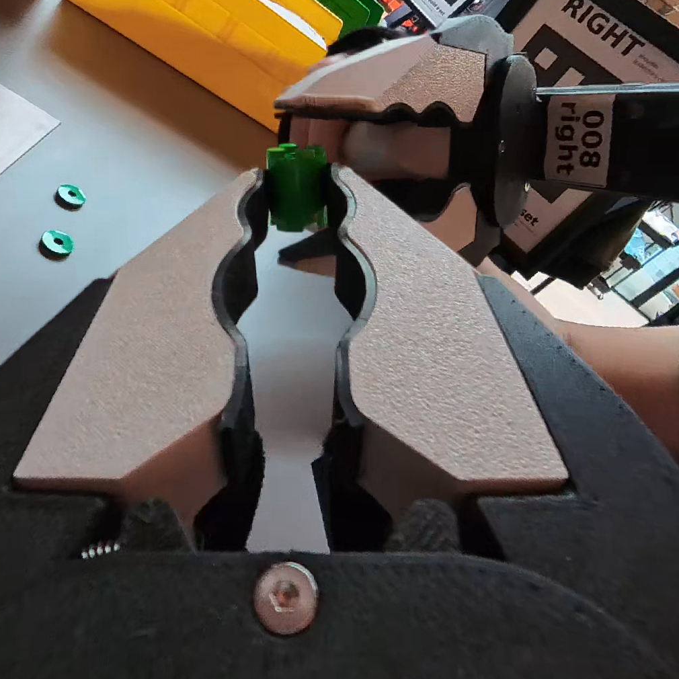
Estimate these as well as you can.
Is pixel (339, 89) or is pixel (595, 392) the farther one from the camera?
Pixel (339, 89)
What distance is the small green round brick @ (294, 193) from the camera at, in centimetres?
13.3cm
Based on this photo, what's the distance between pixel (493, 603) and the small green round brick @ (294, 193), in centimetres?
10.0cm
